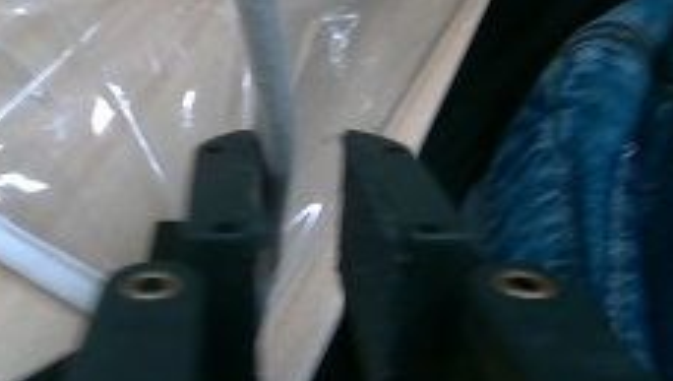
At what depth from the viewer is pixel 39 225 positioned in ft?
0.555

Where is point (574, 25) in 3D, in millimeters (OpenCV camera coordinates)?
(91, -64, 265)

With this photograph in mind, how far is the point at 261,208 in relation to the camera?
0.094 metres

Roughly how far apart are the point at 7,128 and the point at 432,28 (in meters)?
0.148

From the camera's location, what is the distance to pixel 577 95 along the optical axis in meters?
0.245

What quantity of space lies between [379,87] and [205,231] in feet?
0.469

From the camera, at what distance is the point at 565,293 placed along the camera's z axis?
80 millimetres

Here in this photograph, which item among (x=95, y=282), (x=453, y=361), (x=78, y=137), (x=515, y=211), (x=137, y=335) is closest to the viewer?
(x=137, y=335)

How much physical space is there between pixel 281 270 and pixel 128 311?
10.6 centimetres

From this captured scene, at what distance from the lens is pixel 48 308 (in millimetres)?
157

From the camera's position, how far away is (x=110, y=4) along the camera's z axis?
0.215 meters

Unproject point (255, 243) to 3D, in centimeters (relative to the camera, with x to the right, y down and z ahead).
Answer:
(-1.1, 0.7, 8.3)

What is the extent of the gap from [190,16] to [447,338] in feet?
0.547

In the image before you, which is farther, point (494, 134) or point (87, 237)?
point (494, 134)

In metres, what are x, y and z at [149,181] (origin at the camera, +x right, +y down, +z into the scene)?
(-0.055, -0.003, 0.183)

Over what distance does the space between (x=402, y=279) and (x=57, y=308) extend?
0.110 m

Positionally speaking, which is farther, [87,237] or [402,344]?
[87,237]

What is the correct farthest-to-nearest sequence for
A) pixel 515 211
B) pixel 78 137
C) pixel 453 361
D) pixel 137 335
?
1. pixel 515 211
2. pixel 78 137
3. pixel 453 361
4. pixel 137 335

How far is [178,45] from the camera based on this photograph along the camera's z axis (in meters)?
0.211

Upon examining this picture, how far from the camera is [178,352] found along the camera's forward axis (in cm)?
6.4

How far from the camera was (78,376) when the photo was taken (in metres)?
0.059

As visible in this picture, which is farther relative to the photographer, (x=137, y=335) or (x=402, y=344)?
(x=402, y=344)
